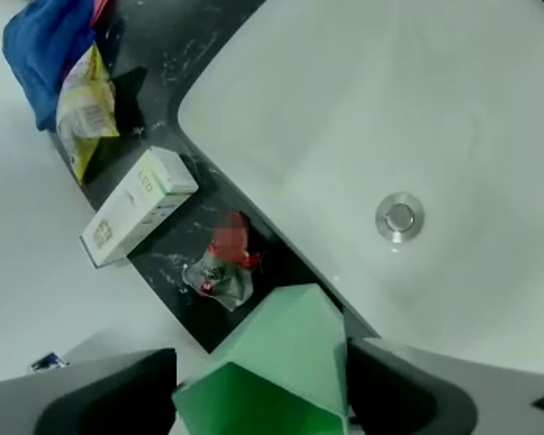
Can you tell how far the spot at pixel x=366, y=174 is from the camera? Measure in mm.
approximately 148 mm
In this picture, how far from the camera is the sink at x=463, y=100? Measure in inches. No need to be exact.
approximately 5 in
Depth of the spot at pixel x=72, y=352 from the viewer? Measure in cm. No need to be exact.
approximately 11 cm
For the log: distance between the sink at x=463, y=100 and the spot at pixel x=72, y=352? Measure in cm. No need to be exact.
approximately 30 cm
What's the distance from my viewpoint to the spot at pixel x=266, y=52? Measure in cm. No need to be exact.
approximately 15 cm
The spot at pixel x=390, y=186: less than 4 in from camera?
no
